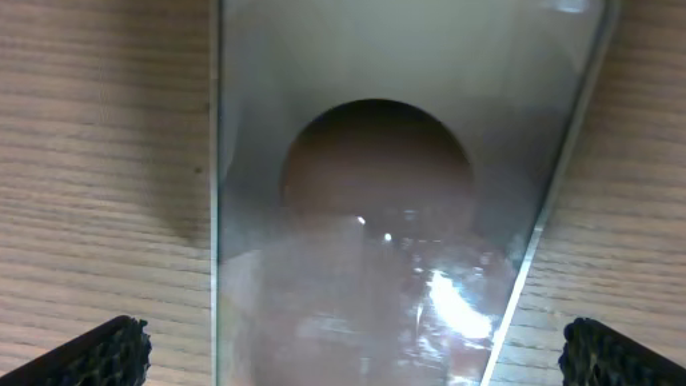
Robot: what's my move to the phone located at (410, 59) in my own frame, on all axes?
12 mm to the right, 57 mm up and 22 mm forward in the hand's frame.
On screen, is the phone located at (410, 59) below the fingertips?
No.
